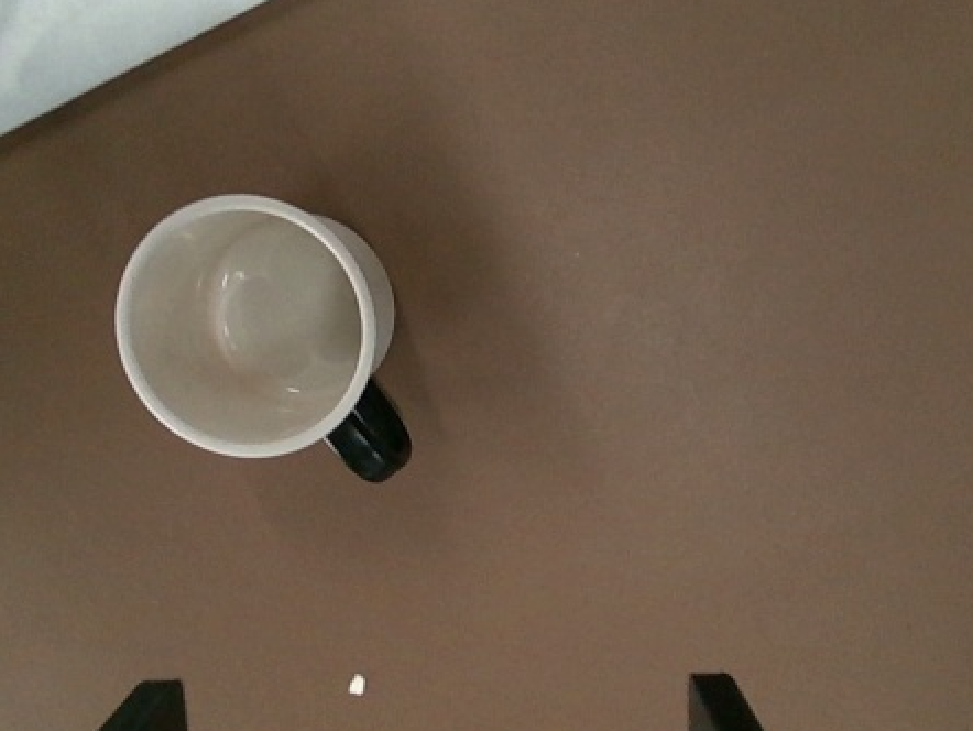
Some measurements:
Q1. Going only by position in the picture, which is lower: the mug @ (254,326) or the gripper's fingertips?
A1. The gripper's fingertips

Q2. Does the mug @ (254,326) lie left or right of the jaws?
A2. Left

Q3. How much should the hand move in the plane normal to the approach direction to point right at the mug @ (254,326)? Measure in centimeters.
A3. 9.7 cm to the left / 5.7 cm up

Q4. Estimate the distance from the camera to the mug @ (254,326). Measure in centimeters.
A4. 38.6 cm

